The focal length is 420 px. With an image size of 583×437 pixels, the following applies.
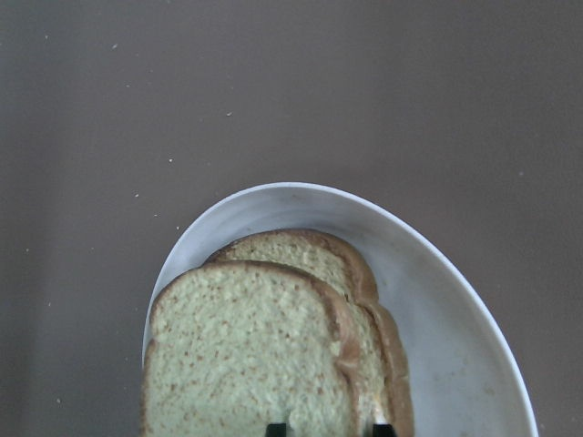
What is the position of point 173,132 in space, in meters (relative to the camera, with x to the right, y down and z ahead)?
(-0.077, -0.055, 0.272)

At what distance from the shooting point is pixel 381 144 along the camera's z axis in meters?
0.190

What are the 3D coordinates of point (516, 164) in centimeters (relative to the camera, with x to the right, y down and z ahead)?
(8.5, -2.0, 15.9)

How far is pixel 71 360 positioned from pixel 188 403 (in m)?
0.213

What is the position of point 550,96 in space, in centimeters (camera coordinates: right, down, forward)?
(9.4, -4.4, 15.3)

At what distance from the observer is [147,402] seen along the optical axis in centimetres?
20.1

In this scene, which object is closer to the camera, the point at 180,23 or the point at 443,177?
the point at 443,177

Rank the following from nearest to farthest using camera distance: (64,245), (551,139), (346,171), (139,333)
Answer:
(551,139) < (346,171) < (139,333) < (64,245)

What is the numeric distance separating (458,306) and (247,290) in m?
0.084

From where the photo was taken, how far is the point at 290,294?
0.551ft

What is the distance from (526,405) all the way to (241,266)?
116mm

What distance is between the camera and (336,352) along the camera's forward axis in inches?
6.23

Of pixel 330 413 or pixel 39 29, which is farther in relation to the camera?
pixel 39 29

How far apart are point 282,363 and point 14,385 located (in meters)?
0.377

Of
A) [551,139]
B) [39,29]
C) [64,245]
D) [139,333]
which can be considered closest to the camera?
[551,139]

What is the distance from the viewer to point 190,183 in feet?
0.863

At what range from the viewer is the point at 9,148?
16.26 inches

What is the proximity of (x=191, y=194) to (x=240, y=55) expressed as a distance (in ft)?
0.287

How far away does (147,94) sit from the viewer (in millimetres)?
288

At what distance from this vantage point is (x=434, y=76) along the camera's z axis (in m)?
0.177

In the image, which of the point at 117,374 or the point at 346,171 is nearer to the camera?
the point at 346,171

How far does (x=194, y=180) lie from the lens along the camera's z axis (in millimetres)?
261

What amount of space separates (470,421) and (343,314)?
0.065m
